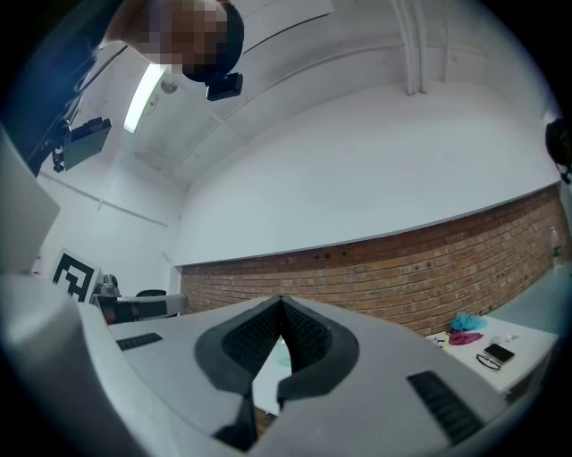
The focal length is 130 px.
Input: Find the depth of the surface at 215,224. (in feet) Format: JSON
Output: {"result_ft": 5}
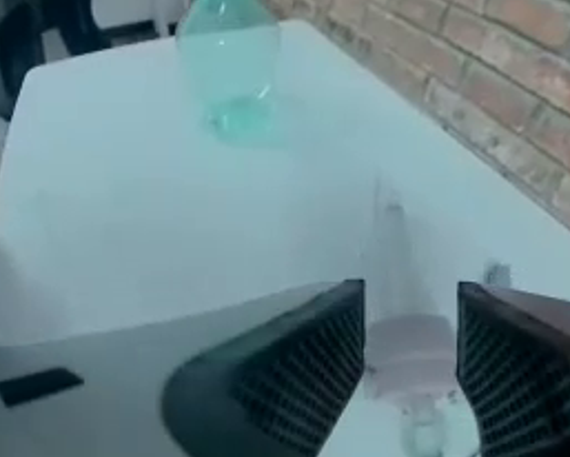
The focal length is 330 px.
Input: Find the depth of the surface at 457,218. (in feet) Format: JSON
Output: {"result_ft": 1}
